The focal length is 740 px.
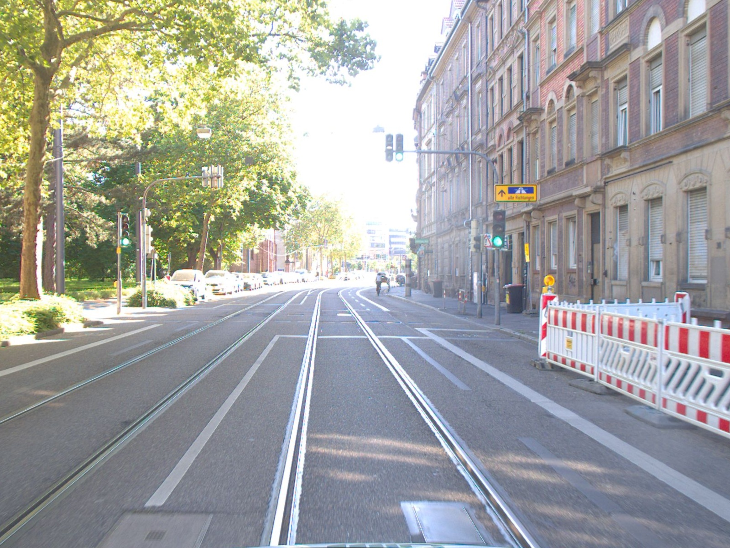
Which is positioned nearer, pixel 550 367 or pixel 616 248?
pixel 550 367

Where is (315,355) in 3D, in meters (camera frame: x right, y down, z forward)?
(-0.93, 1.47, 13.99)

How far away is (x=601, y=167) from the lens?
21090 millimetres

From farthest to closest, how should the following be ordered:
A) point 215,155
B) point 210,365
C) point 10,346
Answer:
point 215,155
point 10,346
point 210,365

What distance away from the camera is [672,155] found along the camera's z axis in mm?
16828

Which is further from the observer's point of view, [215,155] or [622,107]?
[215,155]

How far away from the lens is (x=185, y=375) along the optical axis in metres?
10.9

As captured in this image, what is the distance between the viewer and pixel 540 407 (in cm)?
867

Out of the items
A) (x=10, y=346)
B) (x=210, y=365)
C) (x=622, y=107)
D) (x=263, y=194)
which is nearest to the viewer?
(x=210, y=365)

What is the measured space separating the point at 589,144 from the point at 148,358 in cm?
1485

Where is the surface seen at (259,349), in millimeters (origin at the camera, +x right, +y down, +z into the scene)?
(-2093, 1435, 14633)

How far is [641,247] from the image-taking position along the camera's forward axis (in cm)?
1850

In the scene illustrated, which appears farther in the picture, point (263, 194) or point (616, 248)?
point (263, 194)

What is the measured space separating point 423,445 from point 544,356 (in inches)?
259

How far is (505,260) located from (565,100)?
10433 millimetres

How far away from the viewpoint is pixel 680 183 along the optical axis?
16.5 meters

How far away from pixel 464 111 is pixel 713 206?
27.8 m

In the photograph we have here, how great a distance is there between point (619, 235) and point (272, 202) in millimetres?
44017

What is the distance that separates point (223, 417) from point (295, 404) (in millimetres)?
1104

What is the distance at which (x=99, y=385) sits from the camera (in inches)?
393

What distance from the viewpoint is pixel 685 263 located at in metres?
16.4

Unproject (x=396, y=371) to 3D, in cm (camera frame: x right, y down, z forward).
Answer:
(49, 146, 1159)

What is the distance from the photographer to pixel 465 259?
41.8 m
